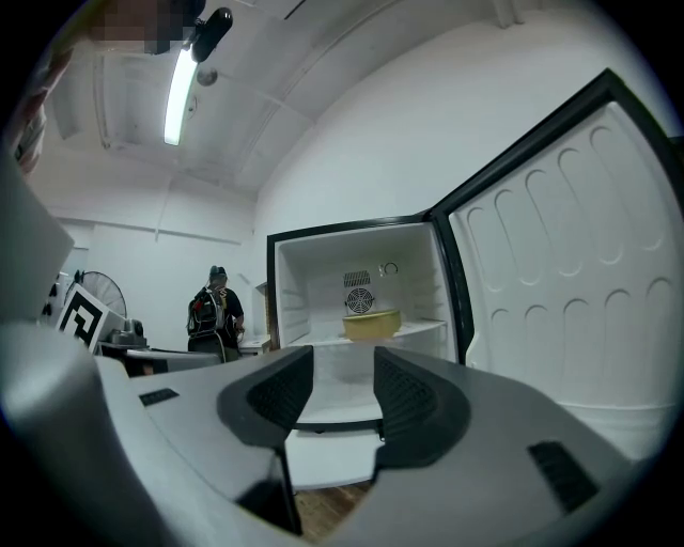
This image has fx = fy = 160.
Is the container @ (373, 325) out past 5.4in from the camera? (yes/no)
yes
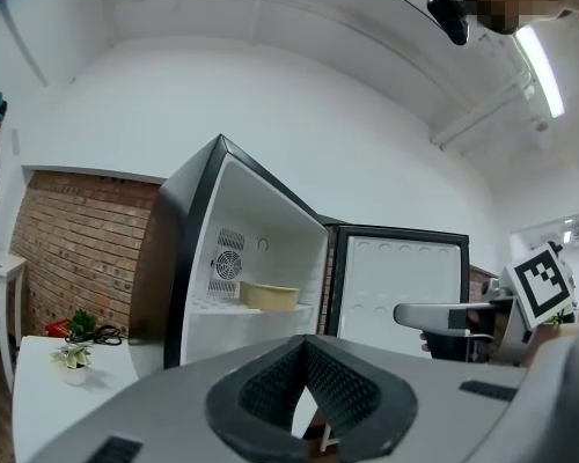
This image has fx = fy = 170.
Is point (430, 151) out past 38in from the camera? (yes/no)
yes
